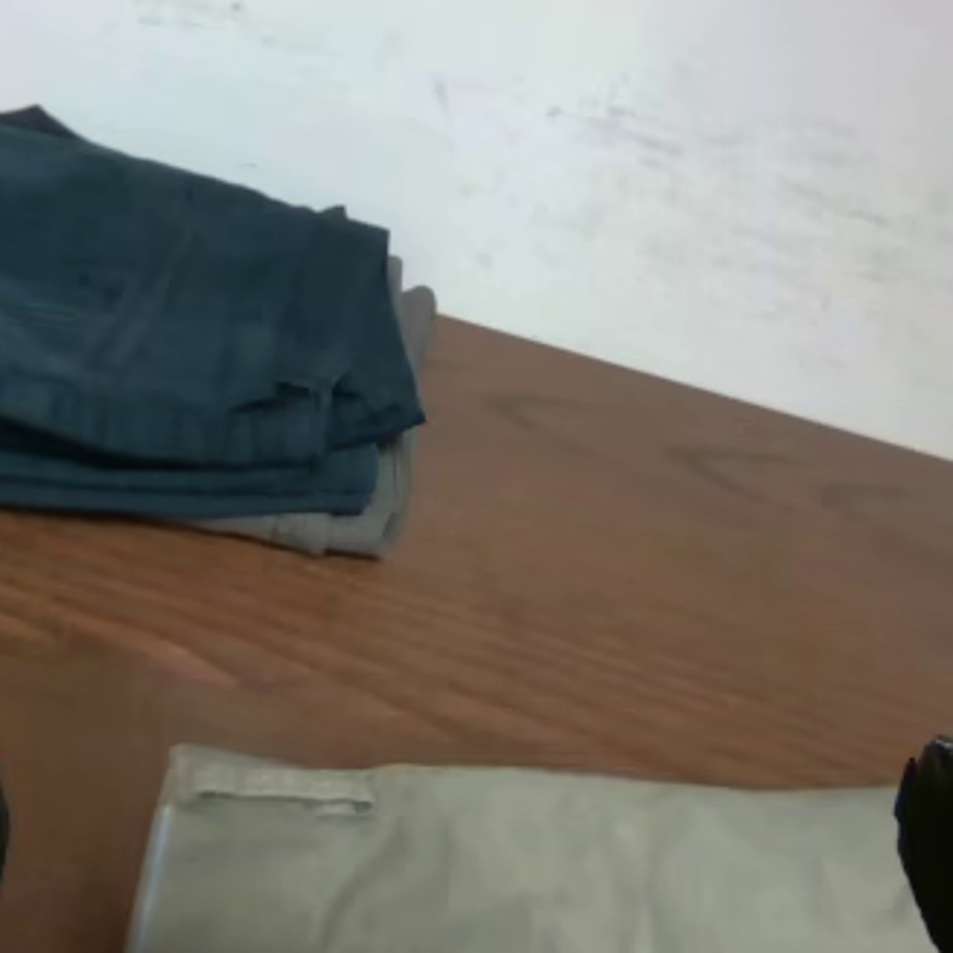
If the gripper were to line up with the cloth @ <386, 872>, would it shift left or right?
left
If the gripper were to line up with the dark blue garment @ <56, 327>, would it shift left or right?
left
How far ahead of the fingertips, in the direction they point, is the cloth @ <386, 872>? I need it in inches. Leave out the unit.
4.6
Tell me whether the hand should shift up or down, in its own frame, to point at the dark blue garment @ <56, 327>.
down
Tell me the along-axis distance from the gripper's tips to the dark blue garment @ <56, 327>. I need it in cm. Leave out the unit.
29.4
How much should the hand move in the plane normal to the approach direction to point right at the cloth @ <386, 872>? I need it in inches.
0.8 to the left, then 5.9 down
